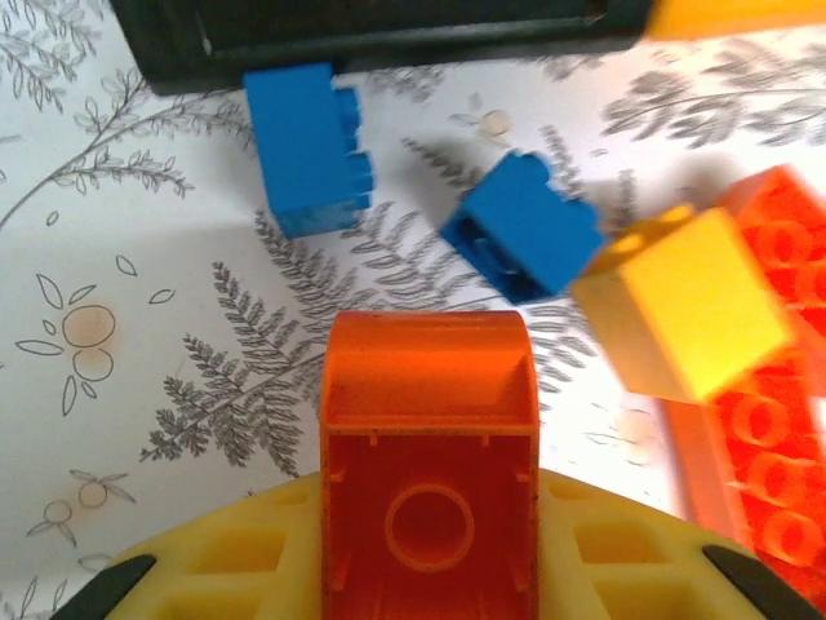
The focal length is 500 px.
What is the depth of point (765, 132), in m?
0.162
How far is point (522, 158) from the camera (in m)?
0.117
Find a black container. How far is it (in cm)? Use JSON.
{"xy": [389, 31], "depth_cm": 11.3}
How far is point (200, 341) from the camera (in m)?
0.134
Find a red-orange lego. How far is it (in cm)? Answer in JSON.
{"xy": [429, 479], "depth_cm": 7.2}
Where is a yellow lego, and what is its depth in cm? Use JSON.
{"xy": [684, 304], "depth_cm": 12.0}
